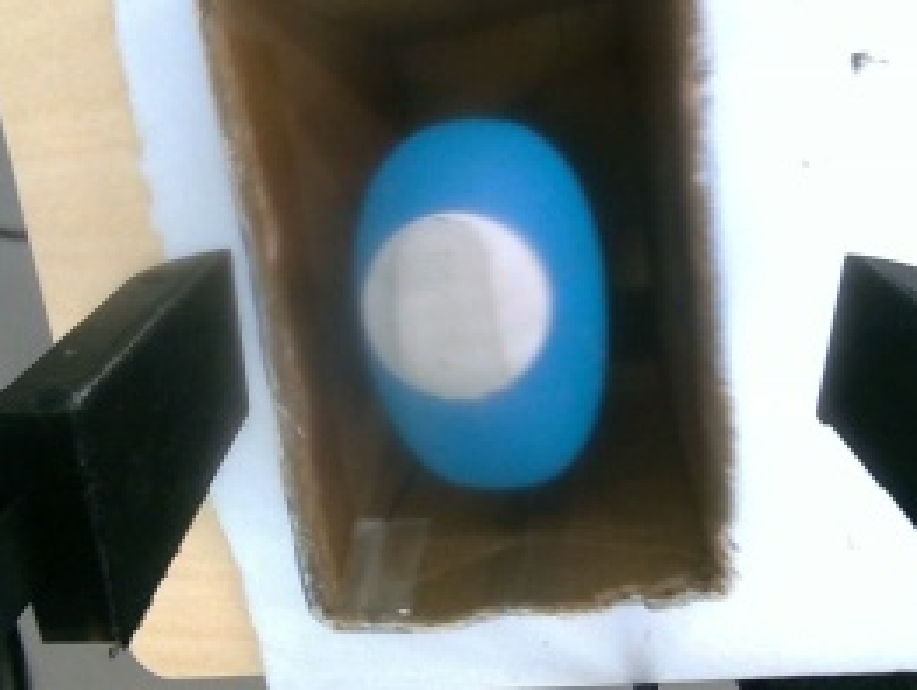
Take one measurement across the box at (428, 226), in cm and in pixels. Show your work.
Physical span ≈ 9.7 cm
Edge pixels: (250, 243), (707, 200)
Apparent span = √((707 − 250)² + (243 − 200)²) = 459 px
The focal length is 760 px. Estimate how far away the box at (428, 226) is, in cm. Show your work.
Distance from the camera = focal length × physical span ÷ apparent span = 760 × 9.7 ÷ 459 = 16.1 cm
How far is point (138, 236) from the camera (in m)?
0.371
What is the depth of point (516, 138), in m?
0.153
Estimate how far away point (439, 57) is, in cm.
31.1
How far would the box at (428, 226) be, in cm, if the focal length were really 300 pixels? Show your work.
Distance from the camera = focal length × physical span ÷ apparent span = 300 × 9.7 ÷ 459 = 6.3 cm
